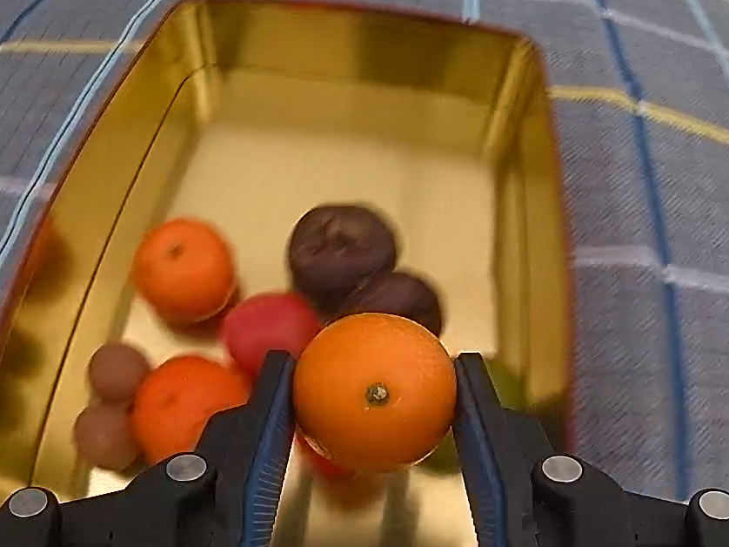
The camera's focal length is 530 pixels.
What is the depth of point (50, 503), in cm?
6.2
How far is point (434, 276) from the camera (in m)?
0.215
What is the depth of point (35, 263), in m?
0.154
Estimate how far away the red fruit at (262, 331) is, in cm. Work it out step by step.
True size ≈ 3.1 cm
Edges: (227, 352), (308, 305)
Apparent size = sqrt((308 - 227)^2 + (352 - 305)^2) = 94 px
Depth = focal length * true size / apparent size = 530 * 3.1 / 94 = 17.5 cm
